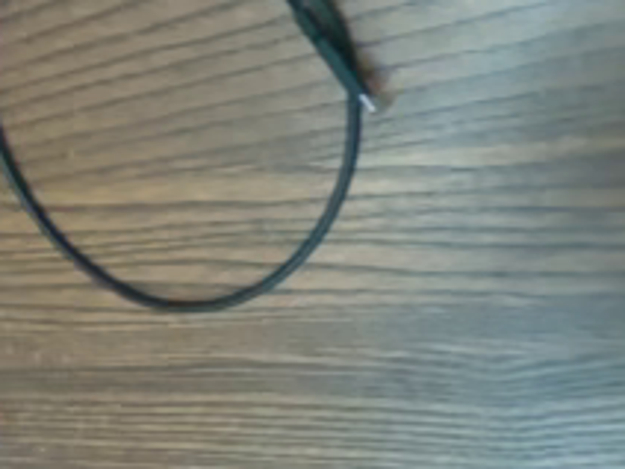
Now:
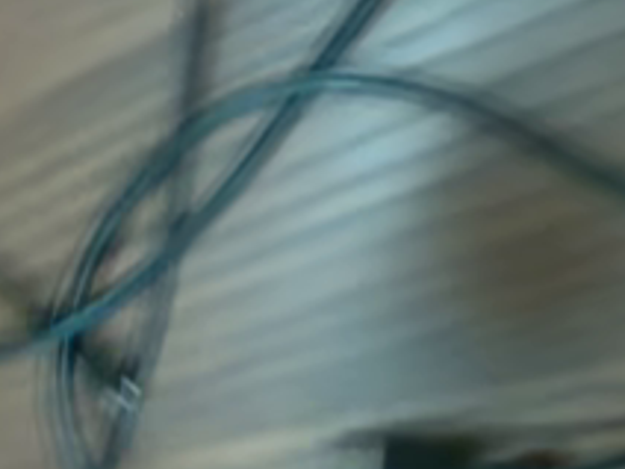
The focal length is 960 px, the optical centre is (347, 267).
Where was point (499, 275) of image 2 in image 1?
out of view
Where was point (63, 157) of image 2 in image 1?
out of view
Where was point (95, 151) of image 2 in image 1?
out of view
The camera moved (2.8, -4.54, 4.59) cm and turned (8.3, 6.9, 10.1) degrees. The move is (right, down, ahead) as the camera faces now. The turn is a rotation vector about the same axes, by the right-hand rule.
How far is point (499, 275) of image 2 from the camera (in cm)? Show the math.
Match in image 1: out of view, so can't triangulate
Depth by eye ~ 25.5 cm
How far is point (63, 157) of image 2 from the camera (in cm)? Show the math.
Match in image 1: out of view, so can't triangulate
Depth by eye ~ 26.8 cm
